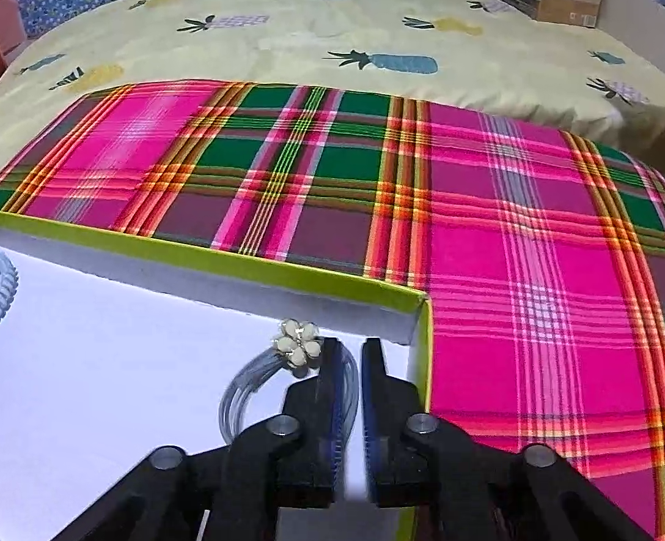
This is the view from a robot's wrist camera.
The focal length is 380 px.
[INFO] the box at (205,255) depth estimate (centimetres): 13.4
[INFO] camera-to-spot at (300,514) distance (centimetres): 10.6
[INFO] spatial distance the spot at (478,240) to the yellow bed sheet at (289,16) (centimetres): 74.8
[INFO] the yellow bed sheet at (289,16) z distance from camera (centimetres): 67.9
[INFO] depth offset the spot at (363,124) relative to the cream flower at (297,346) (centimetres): 11.2
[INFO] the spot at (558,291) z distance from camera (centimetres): 16.1
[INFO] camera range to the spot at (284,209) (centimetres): 19.4
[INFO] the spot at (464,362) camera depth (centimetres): 14.2
